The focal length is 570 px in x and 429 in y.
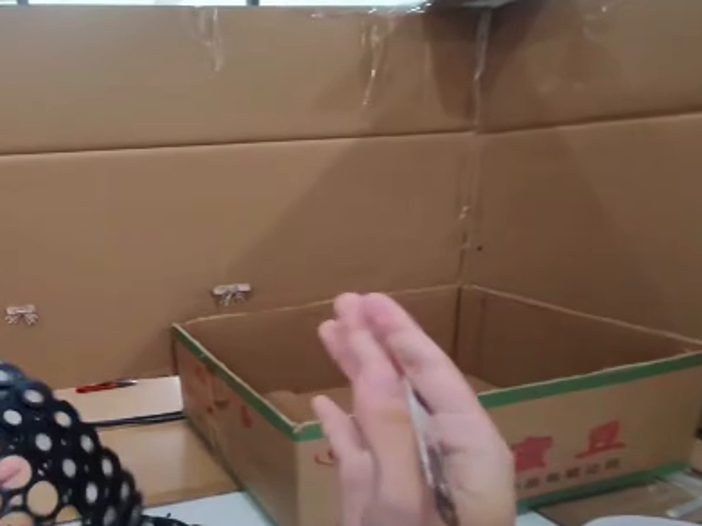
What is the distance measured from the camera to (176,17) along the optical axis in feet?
1.88

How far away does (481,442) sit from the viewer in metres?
0.20

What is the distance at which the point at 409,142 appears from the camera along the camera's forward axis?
76.1 centimetres

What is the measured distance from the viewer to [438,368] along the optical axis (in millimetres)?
227

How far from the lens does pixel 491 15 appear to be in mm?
754

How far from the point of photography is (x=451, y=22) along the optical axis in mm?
735

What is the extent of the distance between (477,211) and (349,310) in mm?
608

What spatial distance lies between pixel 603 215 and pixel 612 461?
31.0cm

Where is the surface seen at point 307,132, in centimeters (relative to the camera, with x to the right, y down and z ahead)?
(-5.5, -19.2, 68.6)

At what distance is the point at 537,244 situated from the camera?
2.511 feet

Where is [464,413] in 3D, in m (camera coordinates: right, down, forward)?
(0.034, 0.067, 0.211)

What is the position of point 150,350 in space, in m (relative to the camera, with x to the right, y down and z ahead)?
(-0.231, 0.140, 0.645)

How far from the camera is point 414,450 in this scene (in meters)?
0.18

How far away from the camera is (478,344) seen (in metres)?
0.85
